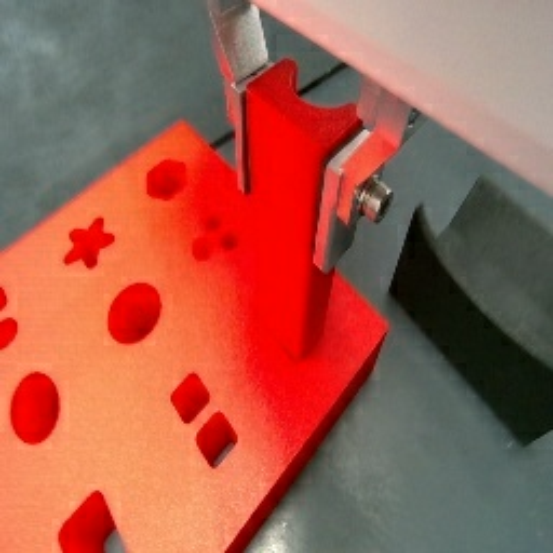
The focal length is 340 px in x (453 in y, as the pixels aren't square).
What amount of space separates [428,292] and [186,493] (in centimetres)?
18.5

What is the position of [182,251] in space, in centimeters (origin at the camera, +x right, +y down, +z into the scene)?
(-6.4, -1.5, 24.6)

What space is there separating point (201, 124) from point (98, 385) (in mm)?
230

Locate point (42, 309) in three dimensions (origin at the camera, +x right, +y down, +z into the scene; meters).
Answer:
(-0.157, 0.016, 0.231)

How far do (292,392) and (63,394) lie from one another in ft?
0.45

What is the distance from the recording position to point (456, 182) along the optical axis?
12.97 inches

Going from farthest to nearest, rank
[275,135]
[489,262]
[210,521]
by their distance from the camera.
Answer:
[489,262] → [210,521] → [275,135]

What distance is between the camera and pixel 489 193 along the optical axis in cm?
27.7

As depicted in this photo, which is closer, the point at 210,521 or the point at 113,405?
the point at 210,521

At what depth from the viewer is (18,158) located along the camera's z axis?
0.965 feet

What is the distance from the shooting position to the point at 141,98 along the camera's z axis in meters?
0.33

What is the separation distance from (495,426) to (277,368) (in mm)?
156

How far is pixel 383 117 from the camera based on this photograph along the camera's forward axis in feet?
0.31

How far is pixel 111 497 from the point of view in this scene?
0.574 feet

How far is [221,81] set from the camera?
1.173 ft

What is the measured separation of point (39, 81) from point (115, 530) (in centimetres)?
28.4

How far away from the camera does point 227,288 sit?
0.752ft

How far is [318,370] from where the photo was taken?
202 millimetres

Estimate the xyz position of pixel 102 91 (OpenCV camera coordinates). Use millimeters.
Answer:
(-157, -132, 315)

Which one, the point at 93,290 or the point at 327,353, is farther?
the point at 93,290

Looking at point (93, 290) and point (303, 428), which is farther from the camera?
point (93, 290)

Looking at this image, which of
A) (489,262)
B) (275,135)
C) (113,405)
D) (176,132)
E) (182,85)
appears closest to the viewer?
(275,135)

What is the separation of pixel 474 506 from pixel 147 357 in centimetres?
21.5
